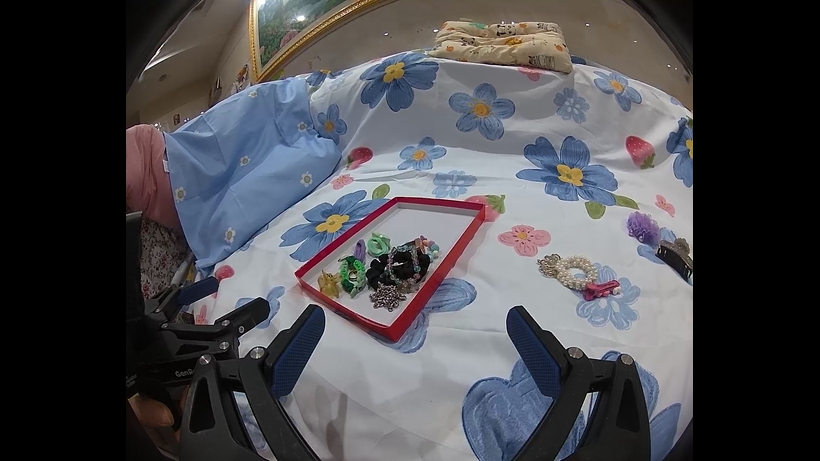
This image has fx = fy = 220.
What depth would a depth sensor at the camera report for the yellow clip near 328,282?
Roughly 294 mm from the viewpoint.

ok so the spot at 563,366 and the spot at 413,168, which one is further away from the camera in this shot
The more distant is the spot at 413,168.

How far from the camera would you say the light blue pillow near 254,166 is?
About 615 mm from the camera.

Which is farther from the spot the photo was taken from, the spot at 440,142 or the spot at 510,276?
The spot at 440,142 is further.

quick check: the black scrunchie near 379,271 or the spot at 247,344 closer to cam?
The spot at 247,344 is in front.

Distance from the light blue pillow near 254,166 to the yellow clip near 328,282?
My estimate is 667 mm.

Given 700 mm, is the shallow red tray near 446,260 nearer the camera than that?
yes

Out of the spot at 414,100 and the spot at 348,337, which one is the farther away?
I'd go with the spot at 414,100.

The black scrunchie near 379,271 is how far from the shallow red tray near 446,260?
Approximately 94 mm.

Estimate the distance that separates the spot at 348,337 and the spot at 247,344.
I get 132 mm.

